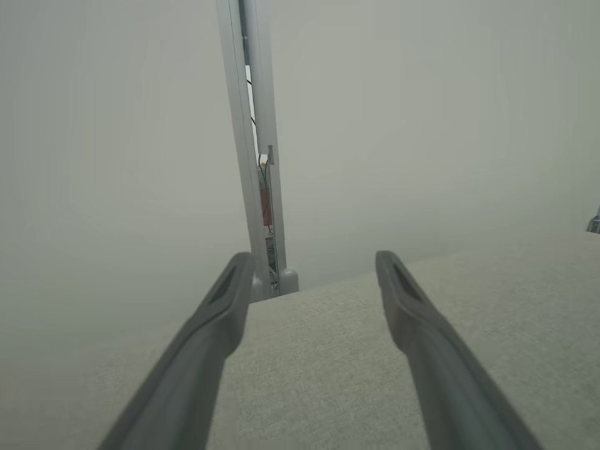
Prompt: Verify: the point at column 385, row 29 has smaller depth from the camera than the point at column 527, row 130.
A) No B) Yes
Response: B

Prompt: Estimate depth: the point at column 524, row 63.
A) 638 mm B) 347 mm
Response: A

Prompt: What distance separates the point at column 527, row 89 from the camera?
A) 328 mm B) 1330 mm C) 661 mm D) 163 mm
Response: C

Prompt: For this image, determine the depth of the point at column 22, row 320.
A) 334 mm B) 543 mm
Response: B

